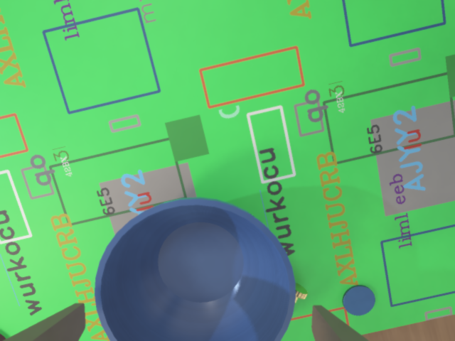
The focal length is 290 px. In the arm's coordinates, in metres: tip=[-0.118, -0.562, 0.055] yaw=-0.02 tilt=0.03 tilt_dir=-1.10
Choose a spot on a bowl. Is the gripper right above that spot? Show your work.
Bowl: pixel (195, 276)
Where the gripper would land: (204, 271)
Offset right in the image ≈ -0.006 m
Offset up in the image ≈ -0.003 m
Image right, in the arm's axes = (cos(yaw), sin(yaw)) = (cos(-0.02), sin(-0.02)) = (1.000, -0.020)
Image up, in the arm's axes = (-sin(yaw), cos(yaw)) = (0.020, 1.000)
Move = offset right × image right + offset up × image up = -0.006 × (1.000, -0.020) + (-0.003) × (0.020, 1.000) = (-0.006, -0.003) m
New position = tip + move = (-0.118, -0.562) + (-0.006, -0.003) = (-0.124, -0.565) m
Length of the move = √((-0.006)² + (-0.003)²) = 0.007 m
Lined up (within 0.02 m)? 0.007 < 0.02, so yes
